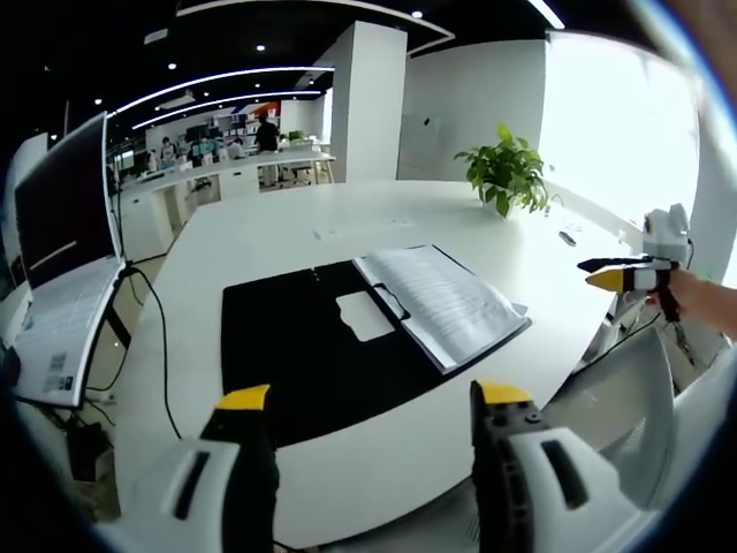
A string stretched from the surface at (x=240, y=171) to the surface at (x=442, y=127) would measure 2.6m.
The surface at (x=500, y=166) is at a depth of 0.8m.
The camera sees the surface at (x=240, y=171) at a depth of 1.9m.
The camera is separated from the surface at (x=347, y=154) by 2.6m.
